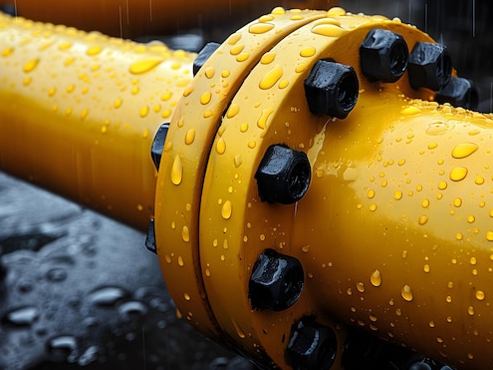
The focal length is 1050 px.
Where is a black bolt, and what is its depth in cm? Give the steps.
Position in the image: (275, 281)
Opposite edges: (265, 308), (286, 255)
Size in the image = √((286 − 265)² + (308 − 255)²) = 57 px
Real size ≈ 2.4 cm
Distance from the camera = focal length × real size ÷ size in the image = 1050 × 2.4 ÷ 57 = 44.2 cm
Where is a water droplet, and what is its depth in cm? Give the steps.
Position in the image: (106, 295)
Opposite edges: (88, 299), (125, 292)
Size in the image = √((125 − 88)² + (299 − 292)²) = 38 px
Real size ≈ 2.8 cm
Distance from the camera = focal length × real size ÷ size in the image = 1050 × 2.8 ÷ 38 = 77.4 cm
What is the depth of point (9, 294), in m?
0.753
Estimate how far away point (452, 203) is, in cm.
42.4
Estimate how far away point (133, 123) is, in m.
0.508
